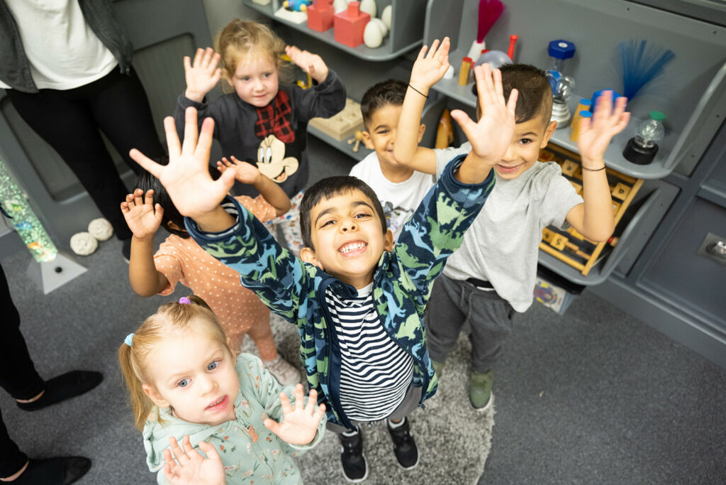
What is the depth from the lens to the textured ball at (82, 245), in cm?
206.2
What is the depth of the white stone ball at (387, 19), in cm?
196.4
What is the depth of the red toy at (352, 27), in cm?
193.7
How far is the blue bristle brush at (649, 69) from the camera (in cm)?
144.0
